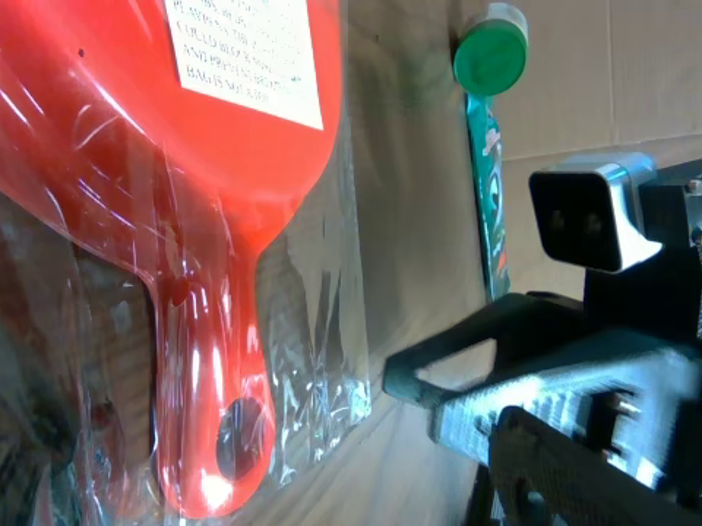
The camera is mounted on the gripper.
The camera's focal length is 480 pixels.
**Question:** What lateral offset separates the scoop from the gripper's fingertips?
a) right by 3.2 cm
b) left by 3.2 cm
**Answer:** b) left by 3.2 cm

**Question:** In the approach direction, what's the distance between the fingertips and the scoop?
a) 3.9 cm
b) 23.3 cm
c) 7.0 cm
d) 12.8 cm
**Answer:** a) 3.9 cm

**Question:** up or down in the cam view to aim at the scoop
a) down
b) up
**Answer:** b) up

